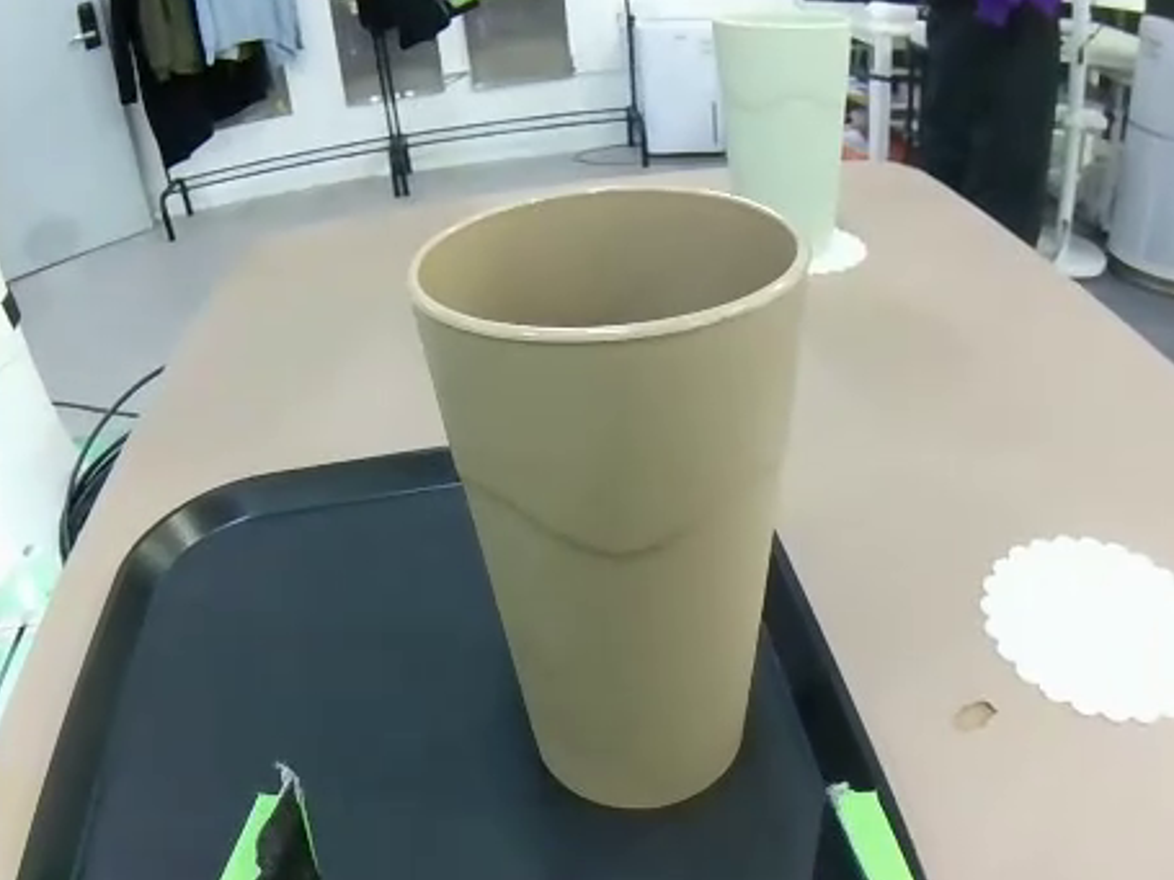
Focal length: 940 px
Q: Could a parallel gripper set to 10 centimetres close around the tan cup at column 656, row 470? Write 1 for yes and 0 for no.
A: 1
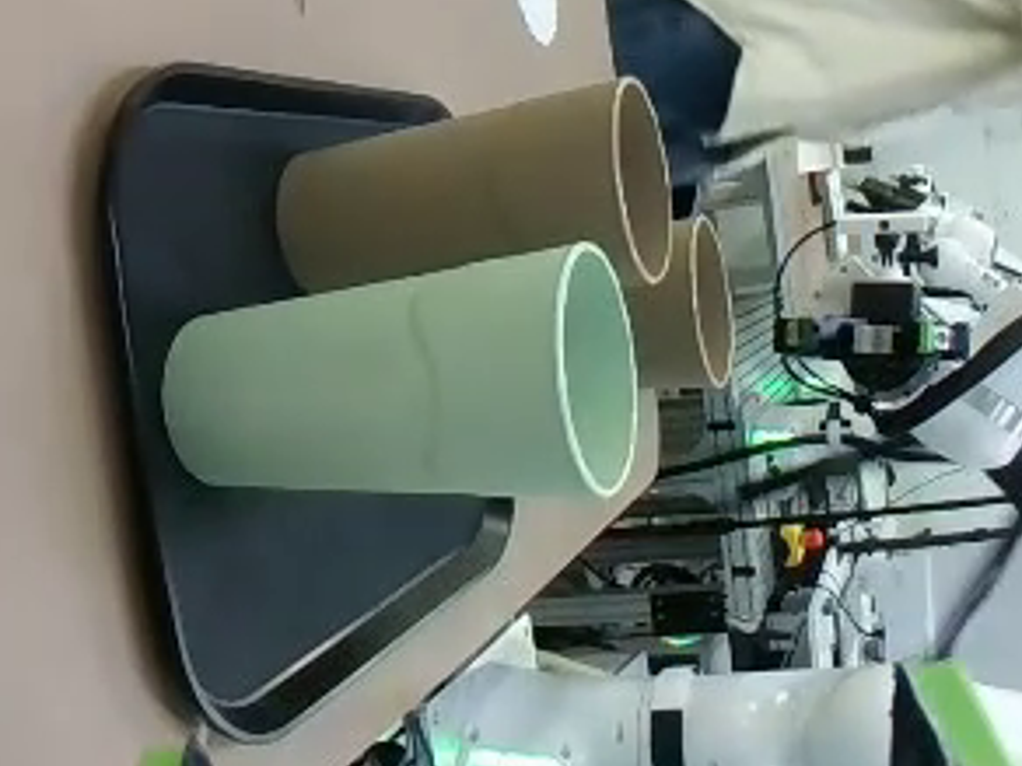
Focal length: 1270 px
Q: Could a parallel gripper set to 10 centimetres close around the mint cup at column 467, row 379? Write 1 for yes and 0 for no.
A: 1
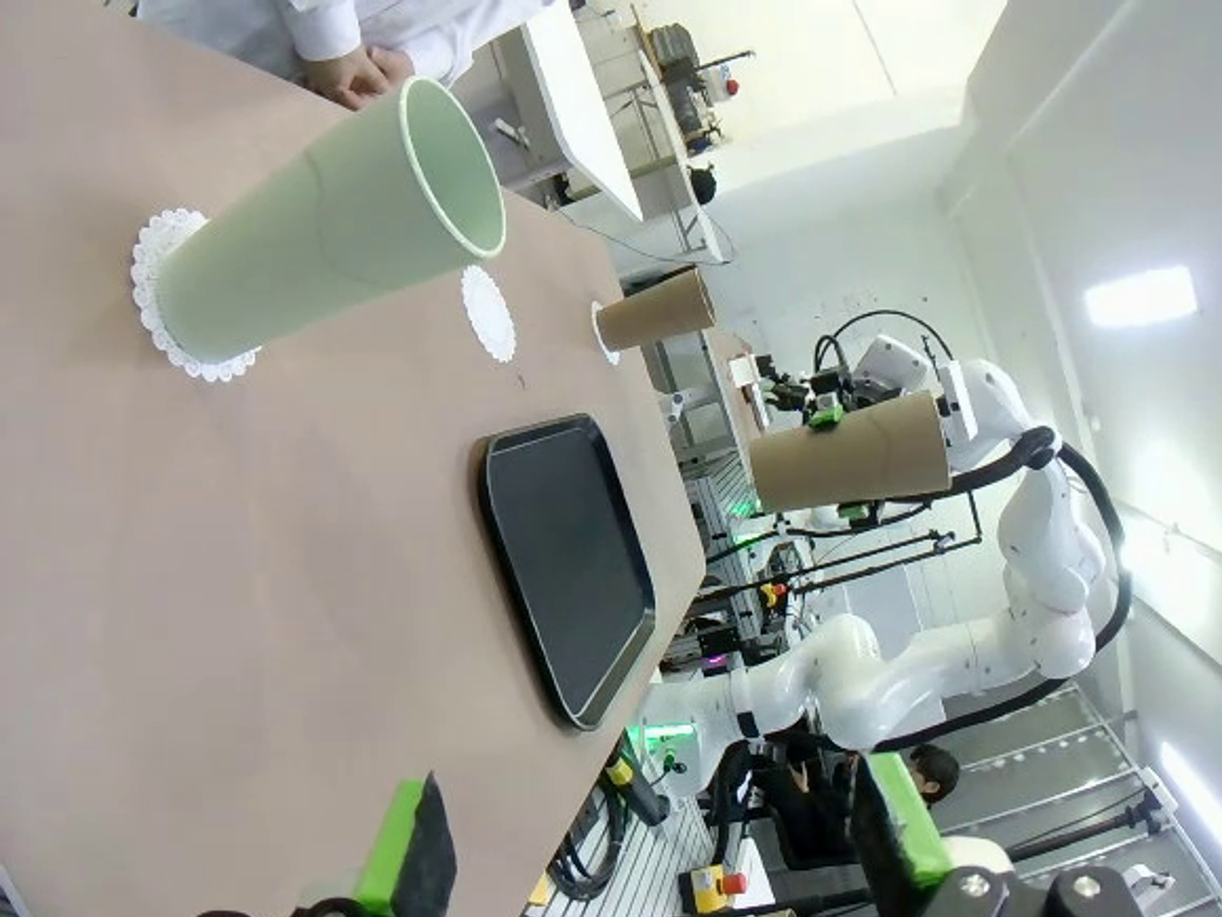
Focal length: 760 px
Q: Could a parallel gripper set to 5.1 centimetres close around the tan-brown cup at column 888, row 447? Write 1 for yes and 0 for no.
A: 0
